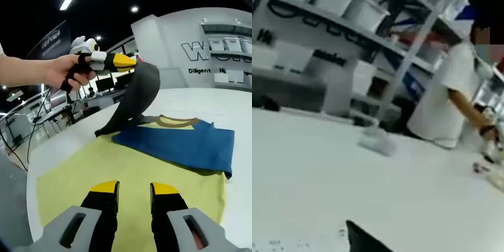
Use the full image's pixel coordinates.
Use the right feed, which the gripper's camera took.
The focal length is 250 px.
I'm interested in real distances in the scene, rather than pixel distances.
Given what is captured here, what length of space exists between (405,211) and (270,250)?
344 millimetres

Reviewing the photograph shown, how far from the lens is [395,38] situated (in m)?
2.40

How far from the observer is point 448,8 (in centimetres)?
251.7

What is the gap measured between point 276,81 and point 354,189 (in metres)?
1.59

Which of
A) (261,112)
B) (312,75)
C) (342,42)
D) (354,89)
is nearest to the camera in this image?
(261,112)

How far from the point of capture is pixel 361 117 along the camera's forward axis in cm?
220.5

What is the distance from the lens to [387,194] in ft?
1.97

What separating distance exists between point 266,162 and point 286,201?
135mm

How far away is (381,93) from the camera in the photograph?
278.3 cm

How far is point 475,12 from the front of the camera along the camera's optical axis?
348.8cm

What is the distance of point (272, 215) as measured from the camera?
1.199 ft

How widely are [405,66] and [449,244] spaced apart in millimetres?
2090

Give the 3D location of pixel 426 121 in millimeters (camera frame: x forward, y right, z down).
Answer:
(1494, 288, -31)

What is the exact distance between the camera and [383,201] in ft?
1.83

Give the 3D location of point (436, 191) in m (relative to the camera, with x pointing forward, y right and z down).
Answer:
(0.750, 0.184, 0.206)

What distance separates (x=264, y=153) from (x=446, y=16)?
258.8cm

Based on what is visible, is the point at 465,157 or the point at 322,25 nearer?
the point at 465,157

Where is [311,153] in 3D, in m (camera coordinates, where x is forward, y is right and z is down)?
(0.649, -0.180, 0.065)

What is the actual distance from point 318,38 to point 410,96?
165.7 centimetres

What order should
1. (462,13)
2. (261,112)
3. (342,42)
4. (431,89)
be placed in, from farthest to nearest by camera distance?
(462,13)
(342,42)
(431,89)
(261,112)

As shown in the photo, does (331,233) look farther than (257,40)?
No

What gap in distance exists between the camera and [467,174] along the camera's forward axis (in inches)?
44.10
